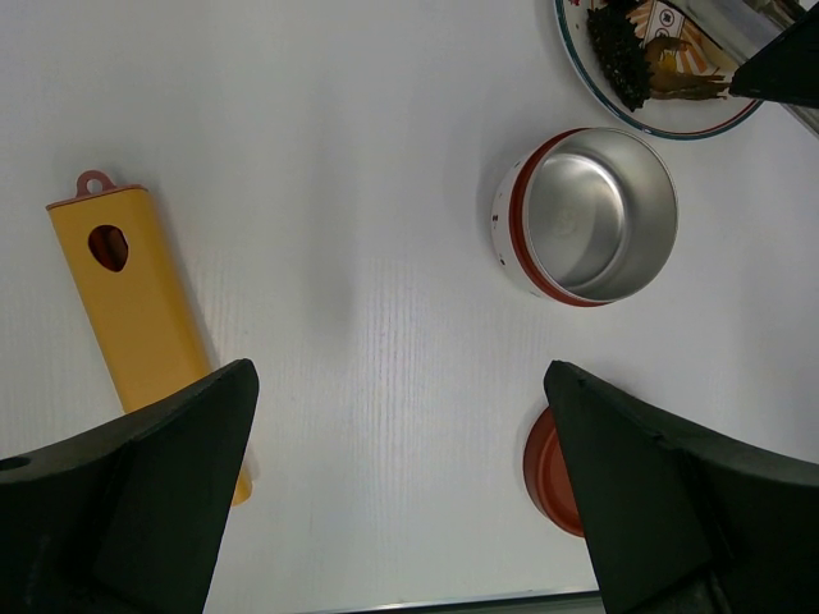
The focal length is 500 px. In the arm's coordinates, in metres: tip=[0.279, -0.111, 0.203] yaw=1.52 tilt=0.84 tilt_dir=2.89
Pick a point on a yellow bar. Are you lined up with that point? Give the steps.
Yellow bar: pixel (141, 316)
Where the gripper would land if lowered straight down: (343, 325)
Error right in the picture ≈ -0.119 m
Error up in the picture ≈ 0.007 m
Picture right, in the arm's axes = (cos(yaw), sin(yaw)) = (cos(1.52), sin(1.52)) = (0.051, 0.999)
Picture up, in the arm's axes = (-sin(yaw), cos(yaw)) = (-0.999, 0.051)
Move = error right × picture right + error up × picture up = -0.119 × (0.051, 0.999) + 0.007 × (-0.999, 0.051) = (-0.013, -0.119) m
Target = tip + move = (0.279, -0.111) + (-0.013, -0.119) = (0.266, -0.230) m
Length of the move = √((-0.013)² + (-0.119)²) = 0.120 m
Lined up (within 0.02 m)? 0.120 ≥ 0.02, so no
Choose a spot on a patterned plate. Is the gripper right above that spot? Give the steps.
Patterned plate: pixel (683, 120)
Where the gripper would land if lowered straight down: (343, 325)
Error right in the picture ≈ 0.247 m
Error up in the picture ≈ 0.153 m
Picture right, in the arm's axes = (cos(yaw), sin(yaw)) = (cos(1.52), sin(1.52)) = (0.051, 0.999)
Picture up, in the arm's axes = (-sin(yaw), cos(yaw)) = (-0.999, 0.051)
Move = error right × picture right + error up × picture up = 0.247 × (0.051, 0.999) + 0.153 × (-0.999, 0.051) = (-0.140, 0.255) m
Target = tip + move = (0.279, -0.111) + (-0.140, 0.255) = (0.139, 0.144) m
Length of the move = √((-0.140)² + 0.255²) = 0.291 m
Lined up (within 0.02 m)? 0.291 ≥ 0.02, so no
